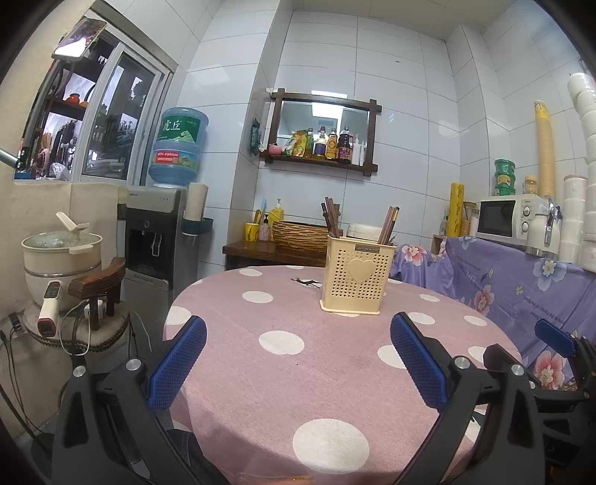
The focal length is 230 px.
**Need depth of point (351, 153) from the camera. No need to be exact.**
About 132 centimetres.

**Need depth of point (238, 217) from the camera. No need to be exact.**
About 125 centimetres.

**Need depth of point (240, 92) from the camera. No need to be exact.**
About 102 centimetres.

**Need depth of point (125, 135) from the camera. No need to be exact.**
About 80 centimetres.

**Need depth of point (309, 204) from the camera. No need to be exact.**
About 148 centimetres.

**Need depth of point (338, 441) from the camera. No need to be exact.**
About 15 centimetres.

